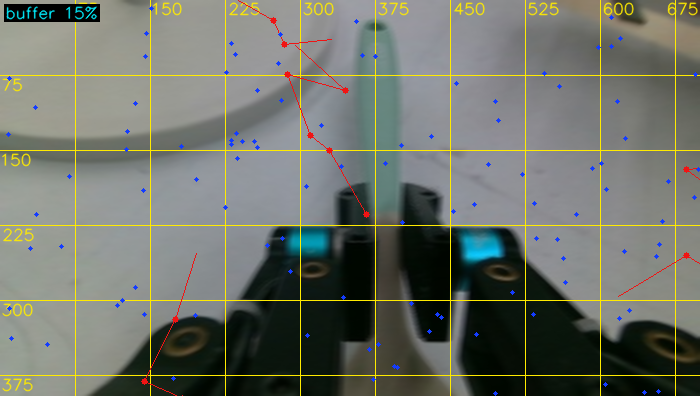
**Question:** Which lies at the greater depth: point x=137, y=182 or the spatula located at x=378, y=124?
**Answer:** Measured from the camera, the farther of point x=137, y=182 and the spatula located at x=378, y=124 is point x=137, y=182.

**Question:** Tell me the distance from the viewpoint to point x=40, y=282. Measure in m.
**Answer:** Measured from the camera, point x=40, y=282 is 0.11 m away.

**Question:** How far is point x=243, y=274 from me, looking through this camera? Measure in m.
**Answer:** The camera is separated from point x=243, y=274 by 0.12 m.

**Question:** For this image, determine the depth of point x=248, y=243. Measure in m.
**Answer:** The z-distance from the camera to point x=248, y=243 is 0.13 m.

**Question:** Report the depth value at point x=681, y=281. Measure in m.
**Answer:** Measured from the camera, point x=681, y=281 is 0.14 m away.

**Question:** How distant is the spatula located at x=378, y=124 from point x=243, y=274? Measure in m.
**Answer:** The distance separating point x=243, y=274 and the spatula located at x=378, y=124 is roughly 0.07 m.

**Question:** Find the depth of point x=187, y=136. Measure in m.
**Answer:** The range from the camera to point x=187, y=136 is 0.15 m.

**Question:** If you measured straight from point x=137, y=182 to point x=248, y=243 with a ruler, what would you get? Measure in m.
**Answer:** The Euclidean distance from point x=137, y=182 to point x=248, y=243 measures 0.05 m.

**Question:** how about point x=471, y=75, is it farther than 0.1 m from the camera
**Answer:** yes

